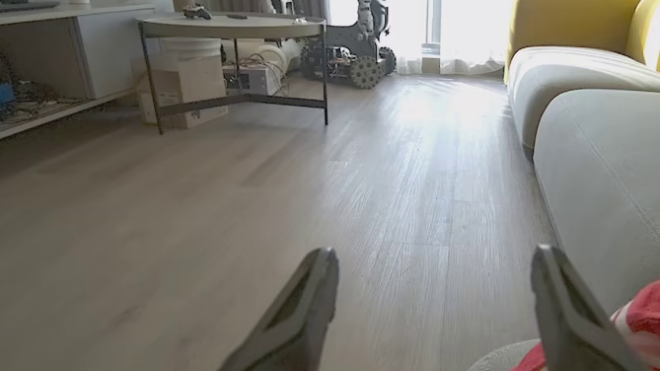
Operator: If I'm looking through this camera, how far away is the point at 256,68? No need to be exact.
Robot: 291 cm
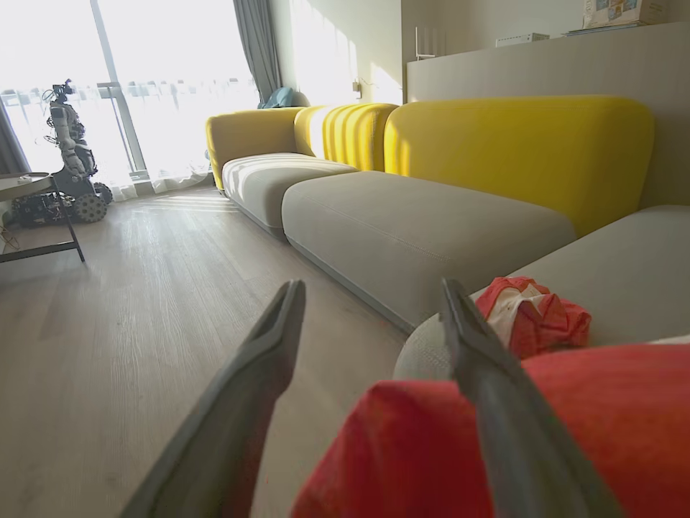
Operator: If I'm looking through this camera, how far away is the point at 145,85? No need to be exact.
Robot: 325 cm
